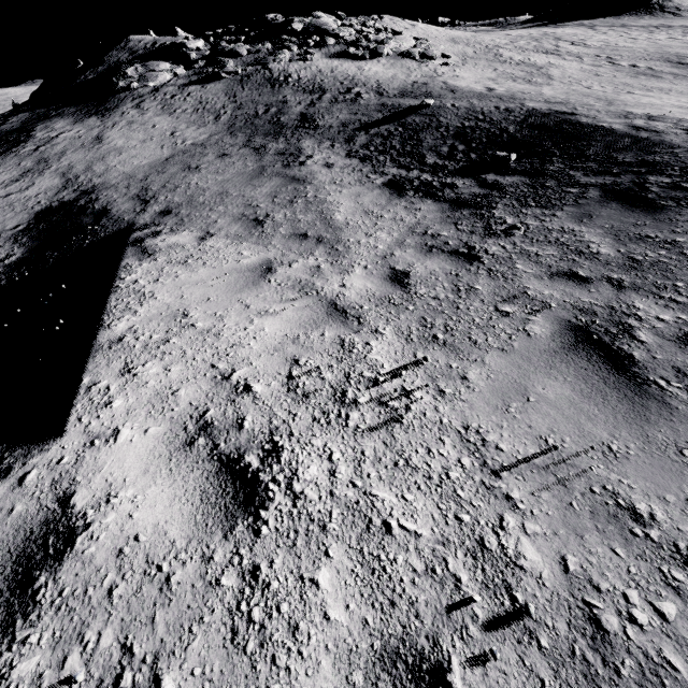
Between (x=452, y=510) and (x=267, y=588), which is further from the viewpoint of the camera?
(x=452, y=510)

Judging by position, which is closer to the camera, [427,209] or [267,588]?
[267,588]

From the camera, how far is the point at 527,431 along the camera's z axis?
2.44m

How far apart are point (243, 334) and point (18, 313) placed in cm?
534

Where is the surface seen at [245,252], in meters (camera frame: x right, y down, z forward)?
(-1.64, -1.53, 5.74)

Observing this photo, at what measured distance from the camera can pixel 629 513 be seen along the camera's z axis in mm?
1930

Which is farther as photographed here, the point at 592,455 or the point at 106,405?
the point at 106,405

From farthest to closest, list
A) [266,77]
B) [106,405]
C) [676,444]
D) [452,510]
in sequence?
[266,77] → [106,405] → [676,444] → [452,510]

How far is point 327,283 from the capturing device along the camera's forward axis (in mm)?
4523

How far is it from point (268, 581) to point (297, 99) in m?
17.1

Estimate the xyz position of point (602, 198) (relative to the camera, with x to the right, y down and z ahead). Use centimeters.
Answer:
(422, -238, 562)

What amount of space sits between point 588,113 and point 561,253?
26.8 feet

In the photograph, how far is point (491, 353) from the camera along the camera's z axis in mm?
3146

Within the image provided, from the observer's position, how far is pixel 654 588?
5.42 ft

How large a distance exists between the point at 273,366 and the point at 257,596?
5.79 feet

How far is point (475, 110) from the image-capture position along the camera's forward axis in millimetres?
11094

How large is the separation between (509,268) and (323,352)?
274cm

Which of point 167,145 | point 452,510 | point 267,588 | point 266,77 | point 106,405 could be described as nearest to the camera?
point 267,588

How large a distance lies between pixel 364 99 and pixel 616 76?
39.1 feet

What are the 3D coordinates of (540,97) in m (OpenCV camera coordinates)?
(6.87, -8.64, 12.05)

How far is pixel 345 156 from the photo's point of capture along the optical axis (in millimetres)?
9500

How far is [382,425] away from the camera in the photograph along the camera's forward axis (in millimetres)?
2539

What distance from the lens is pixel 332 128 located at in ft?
38.4
